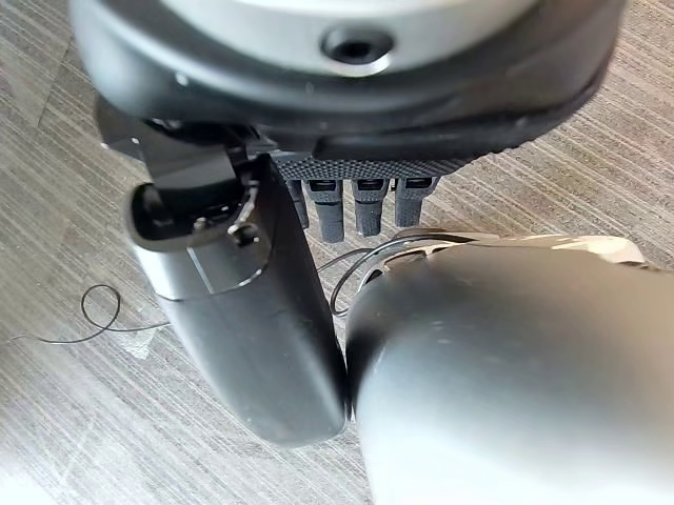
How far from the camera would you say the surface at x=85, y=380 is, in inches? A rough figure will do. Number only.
30
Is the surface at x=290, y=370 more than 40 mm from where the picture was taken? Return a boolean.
true
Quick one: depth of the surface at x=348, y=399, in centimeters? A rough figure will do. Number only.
8
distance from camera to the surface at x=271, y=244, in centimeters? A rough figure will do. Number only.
6
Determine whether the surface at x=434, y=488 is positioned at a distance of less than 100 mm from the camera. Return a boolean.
true
